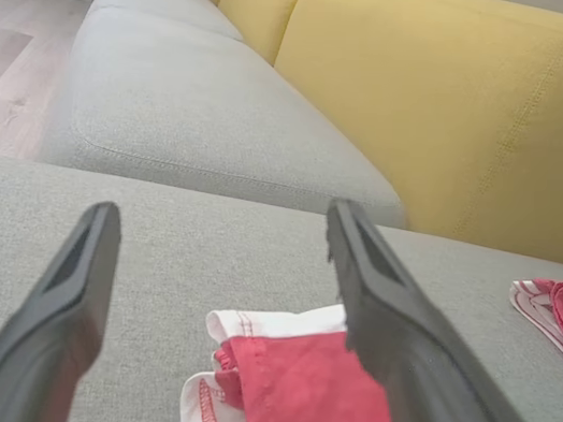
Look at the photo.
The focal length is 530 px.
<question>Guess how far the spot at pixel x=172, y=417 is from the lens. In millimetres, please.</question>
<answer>around 282 millimetres</answer>
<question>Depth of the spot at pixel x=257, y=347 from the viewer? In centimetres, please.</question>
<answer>around 25.5 centimetres</answer>
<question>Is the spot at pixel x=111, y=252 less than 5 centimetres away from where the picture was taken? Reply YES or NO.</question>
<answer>NO</answer>
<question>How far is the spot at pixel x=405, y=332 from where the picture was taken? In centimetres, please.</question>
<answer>around 7.8 centimetres</answer>
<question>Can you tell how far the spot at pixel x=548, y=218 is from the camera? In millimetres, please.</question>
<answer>around 857 millimetres</answer>
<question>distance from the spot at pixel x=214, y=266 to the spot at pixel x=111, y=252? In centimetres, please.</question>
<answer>around 32.3 centimetres</answer>
